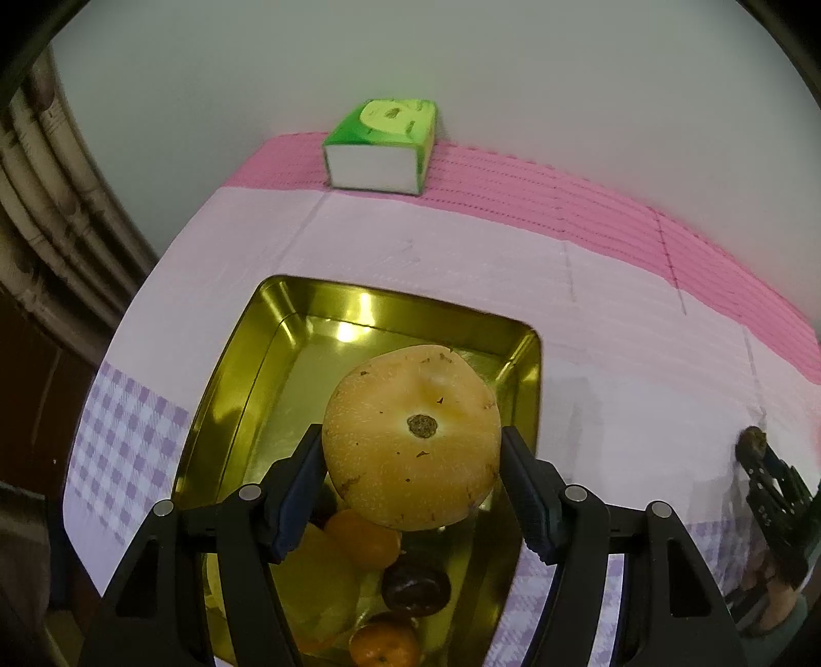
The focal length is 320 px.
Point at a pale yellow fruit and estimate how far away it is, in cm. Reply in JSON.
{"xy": [411, 427], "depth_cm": 9.0}
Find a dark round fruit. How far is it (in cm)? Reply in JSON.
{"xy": [414, 589], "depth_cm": 12.6}
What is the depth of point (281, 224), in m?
0.265
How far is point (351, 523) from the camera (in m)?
0.134
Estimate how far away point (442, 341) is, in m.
0.208
